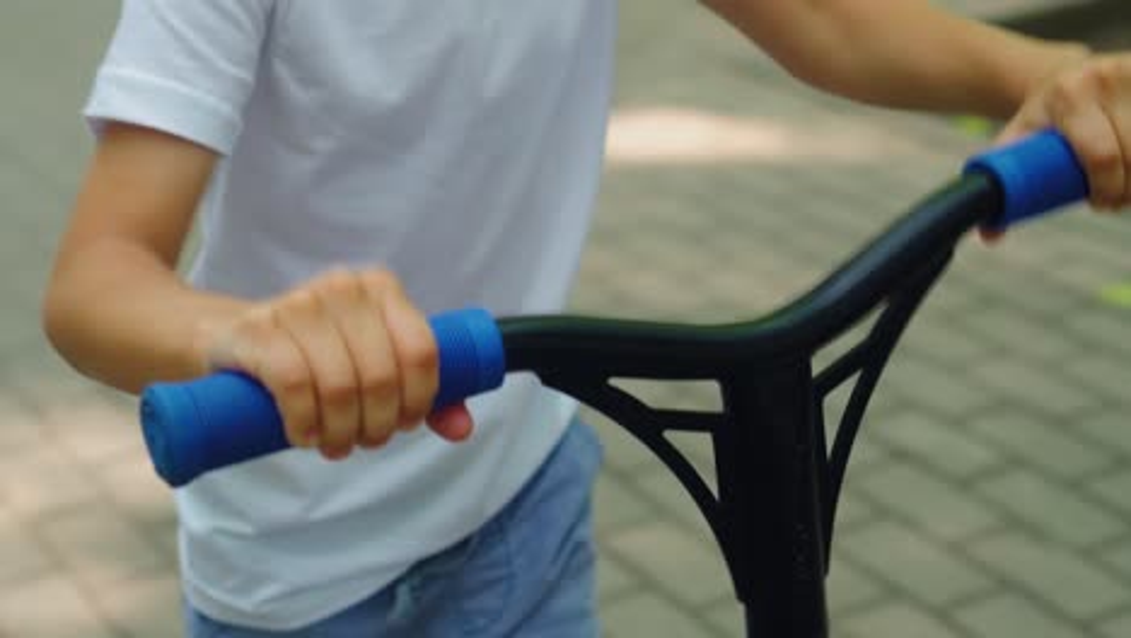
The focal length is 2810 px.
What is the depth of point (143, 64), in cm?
113.9
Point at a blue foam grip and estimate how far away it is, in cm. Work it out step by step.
Pixel: (257, 421)
Endpoints: (146, 441), (499, 344)
Span in the image = √((499 - 146)² + (441 - 344)²) = 366 px
True span ≈ 12.5 cm
Distance from the camera = focal length × true span / span in the image = 2810 × 12.5 / 366 = 96.0 cm
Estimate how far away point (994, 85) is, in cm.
127.2
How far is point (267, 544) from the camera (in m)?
1.340
